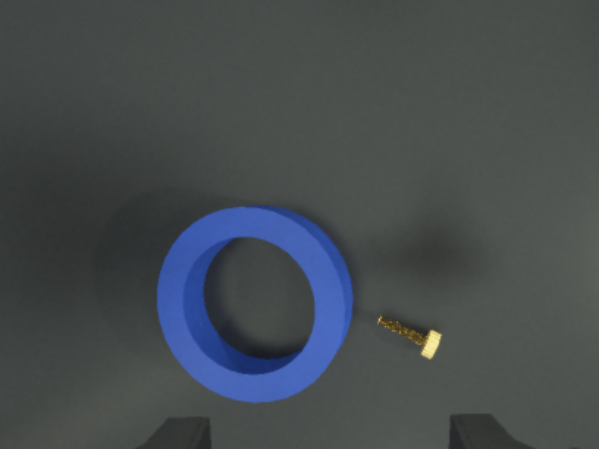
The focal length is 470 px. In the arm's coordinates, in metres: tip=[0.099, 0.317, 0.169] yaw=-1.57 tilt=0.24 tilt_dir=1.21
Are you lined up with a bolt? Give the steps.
Bolt: at (414, 336)
Going straight down, the gripper lands at: (389, 300)
Gap right in the picture ≈ 0.014 m
Gap up in the picture ≈ -0.017 m
Picture right, in the arm's axes = (cos(yaw), sin(yaw)) = (cos(-1.57), sin(-1.57)) = (0.001, -1.000)
Picture up, in the arm's axes = (-sin(yaw), cos(yaw)) = (1.000, 0.001)
Move = gap right × picture right + gap up × picture up = 0.014 × (0.001, -1.000) + (-0.017) × (1.000, 0.001) = (-0.017, -0.014) m
New position = tip + move = (0.099, 0.317) + (-0.017, -0.014) = (0.082, 0.303) m
Length of the move = √((-0.017)² + (-0.014)²) = 0.022 m
Lined up (within 0.02 m)? 0.022 ≥ 0.02, so no
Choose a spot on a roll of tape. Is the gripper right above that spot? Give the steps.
Roll of tape: at (198, 329)
Going straight down, the gripper lands at: (389, 300)
Gap right in the picture ≈ -0.108 m
Gap up in the picture ≈ -0.019 m
Picture right, in the arm's axes = (cos(yaw), sin(yaw)) = (cos(-1.57), sin(-1.57)) = (0.001, -1.000)
Picture up, in the arm's axes = (-sin(yaw), cos(yaw)) = (1.000, 0.001)
Move = gap right × picture right + gap up × picture up = -0.108 × (0.001, -1.000) + (-0.019) × (1.000, 0.001) = (-0.019, 0.108) m
New position = tip + move = (0.099, 0.317) + (-0.019, 0.108) = (0.080, 0.425) m
Length of the move = √((-0.019)² + 0.108²) = 0.110 m
Lined up (within 0.02 m)? 0.110 ≥ 0.02, so no
